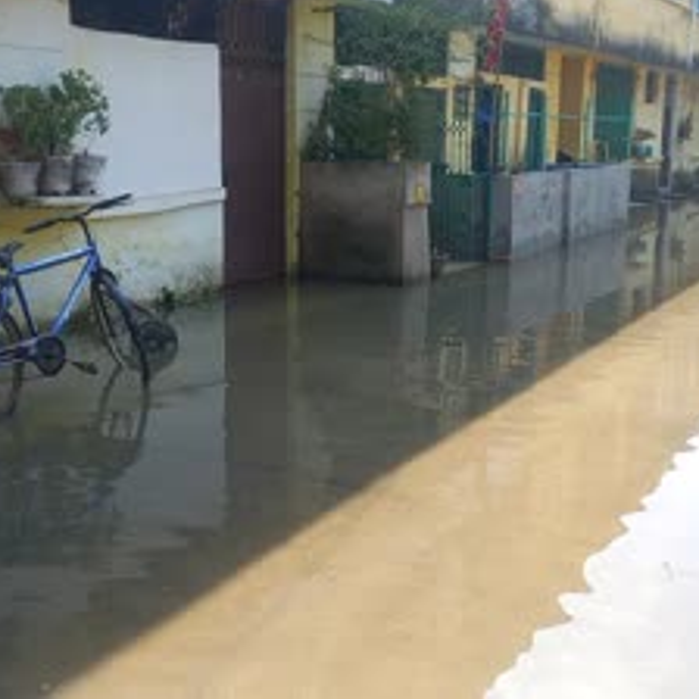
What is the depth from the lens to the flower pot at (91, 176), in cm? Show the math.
Opposite edges: (88, 151), (88, 195)
Physical span across the view ~ 31.1 cm
Span in pixels = 195 - 151 = 44 px
Focal length ~ 1140 px
Distance from the camera = focal length * physical span / span in pixels = 1140 * 31.1 / 44 = 805.8 cm
